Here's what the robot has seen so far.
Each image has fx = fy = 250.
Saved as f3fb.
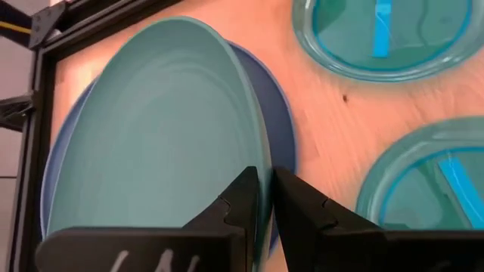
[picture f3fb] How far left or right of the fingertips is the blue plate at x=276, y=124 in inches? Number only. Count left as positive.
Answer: -0.6
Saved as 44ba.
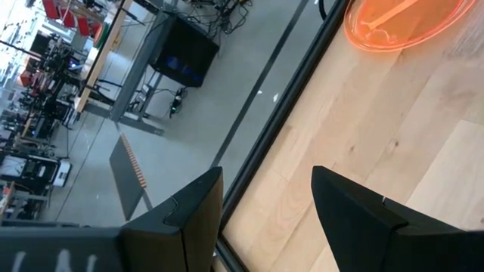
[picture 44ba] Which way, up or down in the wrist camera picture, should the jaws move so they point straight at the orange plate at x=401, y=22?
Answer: up
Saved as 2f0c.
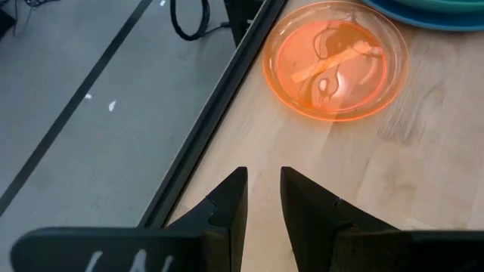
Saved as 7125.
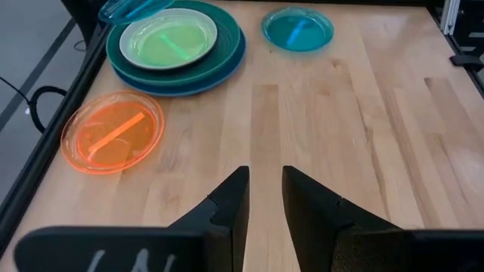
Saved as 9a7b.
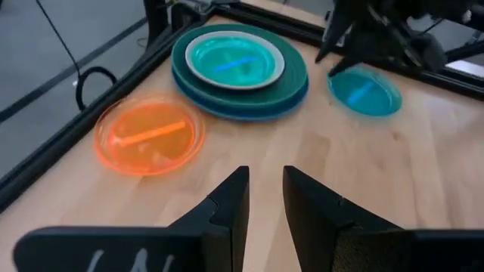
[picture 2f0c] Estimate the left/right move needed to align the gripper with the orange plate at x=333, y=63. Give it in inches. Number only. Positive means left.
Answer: -3.6
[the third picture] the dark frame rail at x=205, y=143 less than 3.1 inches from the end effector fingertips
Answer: No
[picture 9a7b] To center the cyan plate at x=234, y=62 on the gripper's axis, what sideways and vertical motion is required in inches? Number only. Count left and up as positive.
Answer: [1.2, 1.3]
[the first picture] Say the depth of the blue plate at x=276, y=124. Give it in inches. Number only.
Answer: 8.0
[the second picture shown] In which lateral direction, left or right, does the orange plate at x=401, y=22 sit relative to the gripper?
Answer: right
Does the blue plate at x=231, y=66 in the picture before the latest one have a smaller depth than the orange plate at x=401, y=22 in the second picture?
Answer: No
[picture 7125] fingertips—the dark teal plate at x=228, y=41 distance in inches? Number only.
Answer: 16.4
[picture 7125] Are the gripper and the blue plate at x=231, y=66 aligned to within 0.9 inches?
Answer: No
